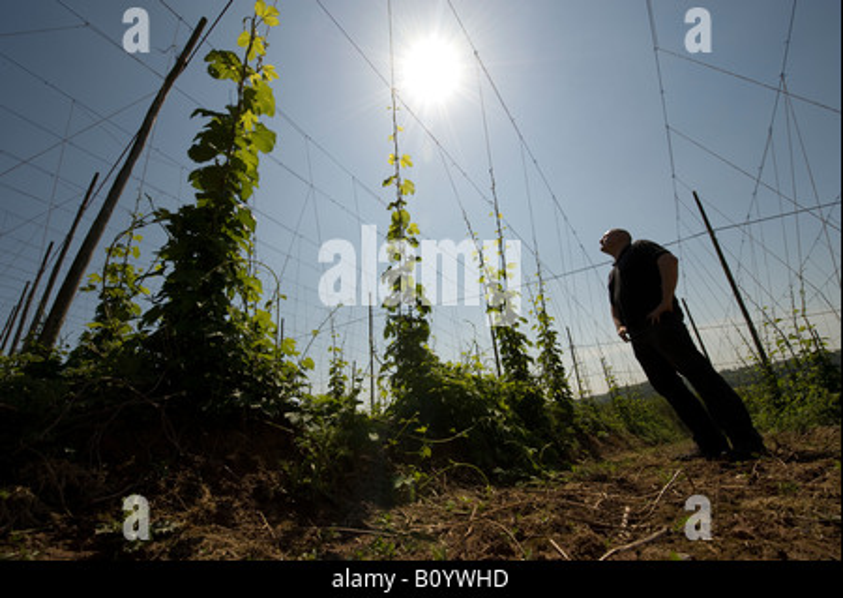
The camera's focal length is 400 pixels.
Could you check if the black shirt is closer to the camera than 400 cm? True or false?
True.
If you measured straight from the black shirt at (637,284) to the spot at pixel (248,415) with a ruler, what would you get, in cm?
About 266 cm.
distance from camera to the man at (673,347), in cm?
About 257 cm.
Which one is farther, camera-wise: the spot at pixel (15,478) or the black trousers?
The black trousers.
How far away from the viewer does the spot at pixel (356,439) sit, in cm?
About 249 cm.
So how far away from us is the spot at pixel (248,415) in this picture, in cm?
About 228 cm.
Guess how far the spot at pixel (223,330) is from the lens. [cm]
About 228 cm.
